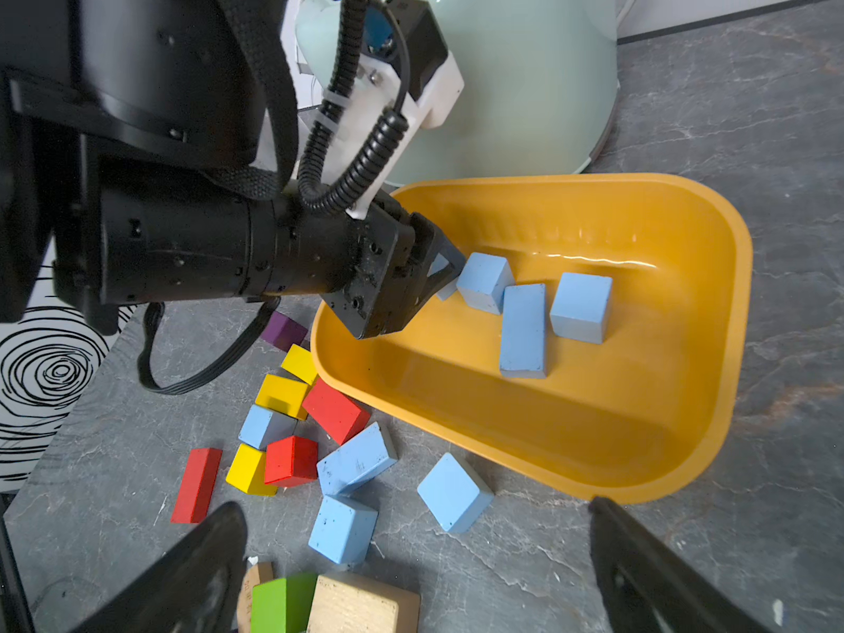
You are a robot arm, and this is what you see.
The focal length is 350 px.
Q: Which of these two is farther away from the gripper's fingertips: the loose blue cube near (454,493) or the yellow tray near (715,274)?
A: the yellow tray
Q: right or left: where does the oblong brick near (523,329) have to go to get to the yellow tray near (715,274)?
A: right
